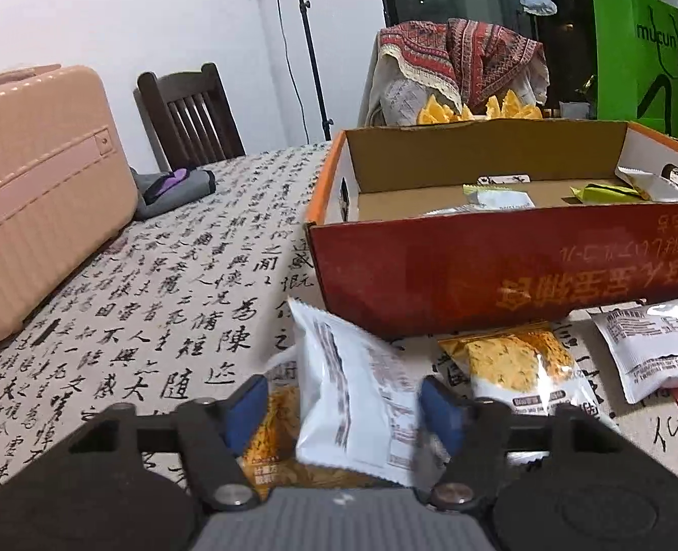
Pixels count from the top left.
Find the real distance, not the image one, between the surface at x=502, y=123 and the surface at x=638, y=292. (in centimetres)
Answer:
My estimate is 22.9 centimetres.
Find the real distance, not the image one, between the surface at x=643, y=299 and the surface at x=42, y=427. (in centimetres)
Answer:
My estimate is 38.6 centimetres.
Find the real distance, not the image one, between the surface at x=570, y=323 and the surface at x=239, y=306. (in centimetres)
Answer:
My estimate is 21.0 centimetres.
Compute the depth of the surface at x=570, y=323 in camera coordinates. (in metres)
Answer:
About 0.183 metres from the camera.
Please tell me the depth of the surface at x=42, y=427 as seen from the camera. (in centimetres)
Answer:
Estimated at 17.6 centimetres.
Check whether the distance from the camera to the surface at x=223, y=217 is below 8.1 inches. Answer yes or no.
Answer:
No
